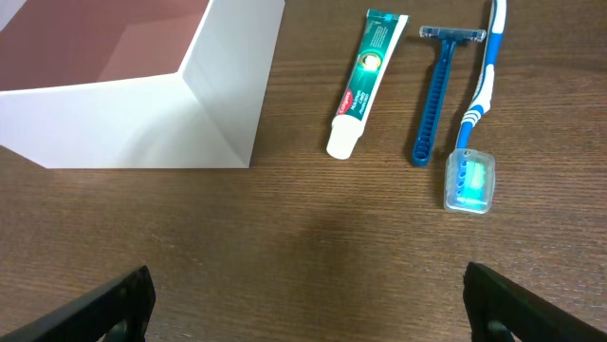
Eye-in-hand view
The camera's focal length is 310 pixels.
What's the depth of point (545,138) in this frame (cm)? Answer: About 18.7 cm
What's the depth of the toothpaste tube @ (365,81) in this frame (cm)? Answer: About 21.5 cm
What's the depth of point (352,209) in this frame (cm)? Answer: About 19.3 cm
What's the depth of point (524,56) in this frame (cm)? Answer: About 21.9 cm
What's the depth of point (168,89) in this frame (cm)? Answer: About 15.2 cm
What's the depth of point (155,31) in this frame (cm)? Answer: About 33.4 cm
